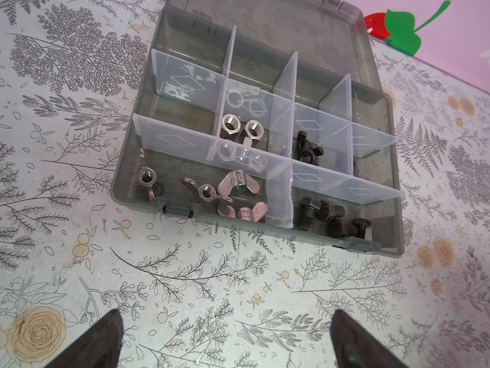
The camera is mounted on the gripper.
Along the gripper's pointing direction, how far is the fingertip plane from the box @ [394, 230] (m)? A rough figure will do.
0.14 metres along the approach axis.
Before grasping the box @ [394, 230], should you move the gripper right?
yes
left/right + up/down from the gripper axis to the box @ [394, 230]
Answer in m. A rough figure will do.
Move 0.19 metres right and 0.05 metres down.
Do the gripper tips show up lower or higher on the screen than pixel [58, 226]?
In the image, the gripper tips appear lower than pixel [58, 226].
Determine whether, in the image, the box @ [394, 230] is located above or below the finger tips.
The box @ [394, 230] appears above the finger tips in the image.
